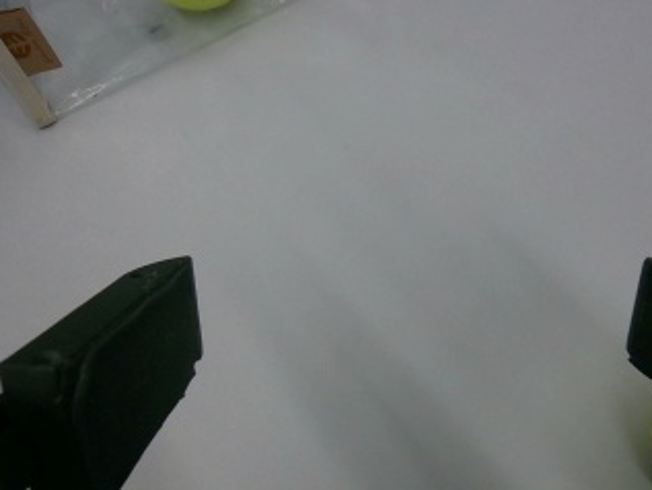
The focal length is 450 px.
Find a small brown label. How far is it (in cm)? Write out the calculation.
Pixel: (15, 25)
Endpoints: (8, 50), (37, 31)
Size in pixels = √((37 − 8)² + (50 − 31)²) = 35 px
Actual size ≈ 1.8 cm
Depth = focal length × actual size / size in pixels = 450 × 1.8 / 35 = 23.1 cm
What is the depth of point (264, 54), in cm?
27.9
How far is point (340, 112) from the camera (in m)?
0.256
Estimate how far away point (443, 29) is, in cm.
28.7
